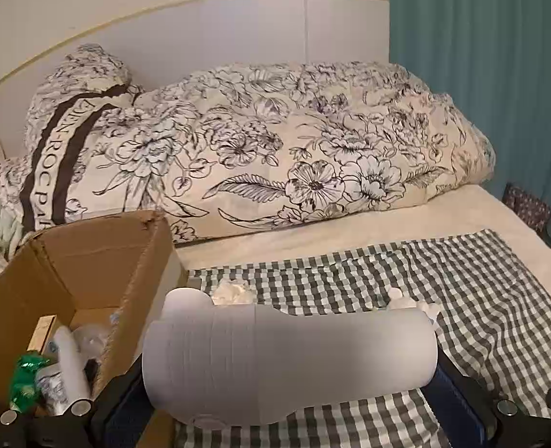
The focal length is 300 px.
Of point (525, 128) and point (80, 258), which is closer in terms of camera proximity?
point (80, 258)

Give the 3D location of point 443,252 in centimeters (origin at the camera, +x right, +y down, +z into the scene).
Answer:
(26.3, 3.8, 41.3)

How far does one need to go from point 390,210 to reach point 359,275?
0.21 metres

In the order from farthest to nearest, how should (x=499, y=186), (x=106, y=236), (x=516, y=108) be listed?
(x=499, y=186), (x=516, y=108), (x=106, y=236)

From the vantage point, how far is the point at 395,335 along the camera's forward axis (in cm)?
8.6

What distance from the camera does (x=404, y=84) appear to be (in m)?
0.67

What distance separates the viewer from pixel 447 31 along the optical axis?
0.96m

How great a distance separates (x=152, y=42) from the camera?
0.96m

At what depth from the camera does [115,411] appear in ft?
0.21

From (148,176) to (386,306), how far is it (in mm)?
411

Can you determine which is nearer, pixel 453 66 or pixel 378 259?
pixel 378 259

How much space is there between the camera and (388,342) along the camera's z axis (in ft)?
0.28

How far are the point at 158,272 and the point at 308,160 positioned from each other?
33.7cm

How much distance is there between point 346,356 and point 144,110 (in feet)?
2.16

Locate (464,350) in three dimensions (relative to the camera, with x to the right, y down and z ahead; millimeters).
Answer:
(223, 144, 277)

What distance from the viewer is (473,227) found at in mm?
478

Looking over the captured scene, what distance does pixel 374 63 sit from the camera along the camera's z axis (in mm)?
747

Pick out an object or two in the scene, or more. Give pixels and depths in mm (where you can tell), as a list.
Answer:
- floral duvet (304, 156): 513 mm
- teal curtain (546, 73)
- open cardboard box (62, 258): 335 mm
